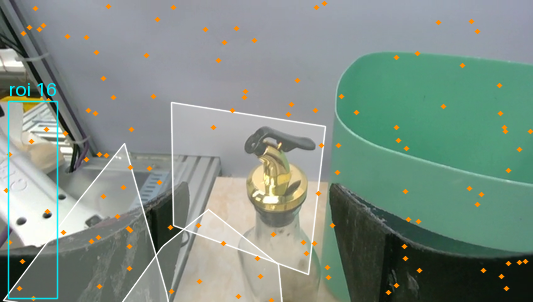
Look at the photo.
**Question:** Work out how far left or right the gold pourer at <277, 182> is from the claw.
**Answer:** right by 1.0 cm

